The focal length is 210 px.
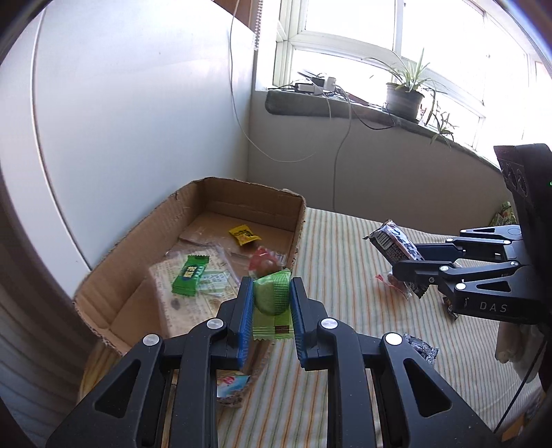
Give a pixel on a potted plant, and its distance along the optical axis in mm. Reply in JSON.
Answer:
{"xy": [405, 93], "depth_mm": 479}

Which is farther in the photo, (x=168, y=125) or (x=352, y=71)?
(x=352, y=71)

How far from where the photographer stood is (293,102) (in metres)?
0.559

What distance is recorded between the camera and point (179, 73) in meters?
0.218

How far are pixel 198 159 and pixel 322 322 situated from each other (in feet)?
1.180

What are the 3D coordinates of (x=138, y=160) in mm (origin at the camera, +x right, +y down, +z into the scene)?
(-155, -80, 202)

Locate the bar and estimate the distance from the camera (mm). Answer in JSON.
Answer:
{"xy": [397, 243], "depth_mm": 157}

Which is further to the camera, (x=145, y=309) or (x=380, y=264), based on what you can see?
(x=380, y=264)

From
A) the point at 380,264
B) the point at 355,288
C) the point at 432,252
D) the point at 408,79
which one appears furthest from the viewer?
the point at 408,79

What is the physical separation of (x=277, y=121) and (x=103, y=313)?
645 millimetres

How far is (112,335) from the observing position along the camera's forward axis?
0.486 ft

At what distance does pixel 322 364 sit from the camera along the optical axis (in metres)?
0.066

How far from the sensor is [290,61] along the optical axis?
3.259 feet

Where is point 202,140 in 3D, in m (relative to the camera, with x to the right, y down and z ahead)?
(-0.128, -0.165, 0.355)

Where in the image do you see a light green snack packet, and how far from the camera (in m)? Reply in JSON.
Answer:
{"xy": [273, 305], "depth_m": 0.115}

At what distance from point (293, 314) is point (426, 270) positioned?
0.115m

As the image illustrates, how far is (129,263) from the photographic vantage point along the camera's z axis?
0.194 m

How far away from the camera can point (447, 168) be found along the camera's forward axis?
1.816 feet

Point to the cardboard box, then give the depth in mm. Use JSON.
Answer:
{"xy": [138, 248], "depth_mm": 207}

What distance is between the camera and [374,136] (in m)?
0.562

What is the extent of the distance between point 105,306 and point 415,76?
3.083 feet

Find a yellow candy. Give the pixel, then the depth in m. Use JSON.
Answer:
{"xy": [244, 234], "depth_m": 0.281}

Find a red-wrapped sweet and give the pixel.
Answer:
(264,263)
